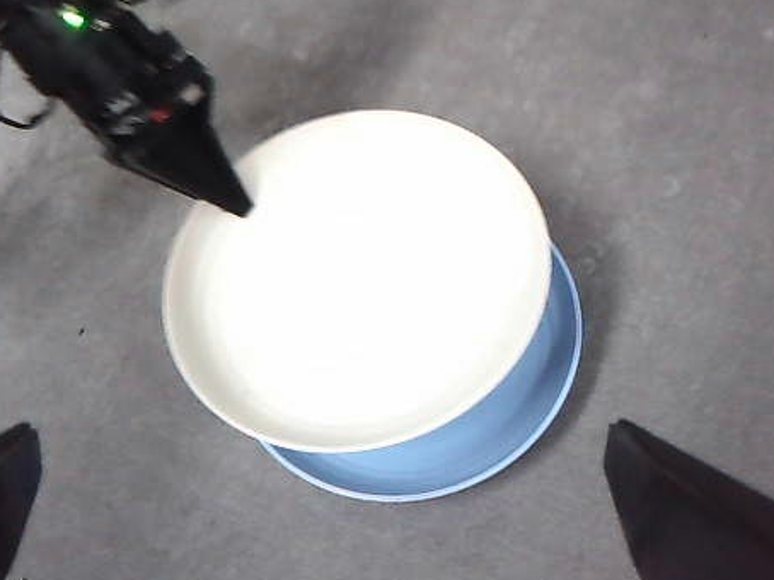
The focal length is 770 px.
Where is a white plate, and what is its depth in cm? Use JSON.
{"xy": [352, 272], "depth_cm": 41.9}
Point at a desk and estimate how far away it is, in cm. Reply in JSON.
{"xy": [718, 113], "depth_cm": 47.5}
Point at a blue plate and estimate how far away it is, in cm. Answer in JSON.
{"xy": [514, 401], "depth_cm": 40.9}
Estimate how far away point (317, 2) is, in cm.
62.0
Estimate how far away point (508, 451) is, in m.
0.387
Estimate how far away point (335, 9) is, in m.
0.611
